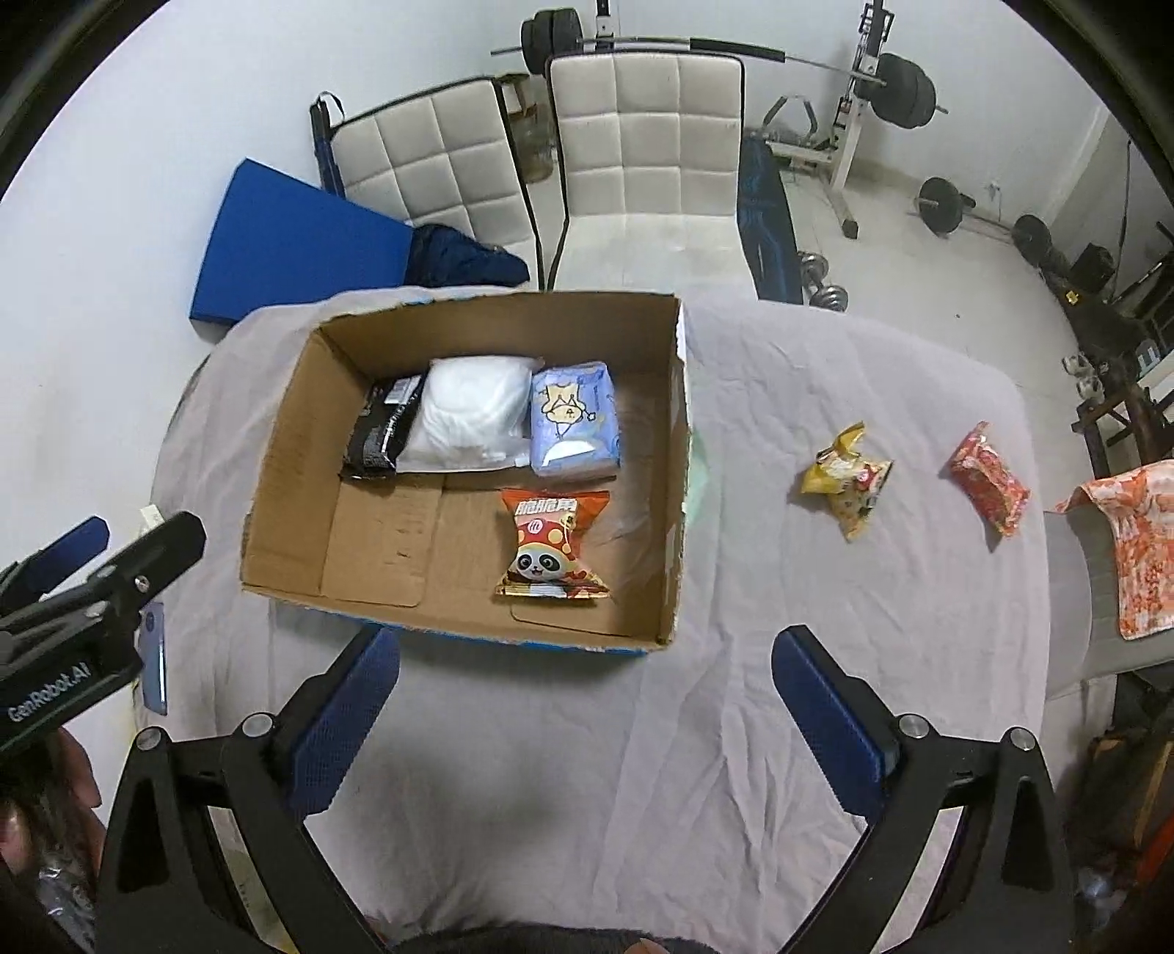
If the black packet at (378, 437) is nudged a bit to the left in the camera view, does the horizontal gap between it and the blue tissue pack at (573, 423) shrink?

no

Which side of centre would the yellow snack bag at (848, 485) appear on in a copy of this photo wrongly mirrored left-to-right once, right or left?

left

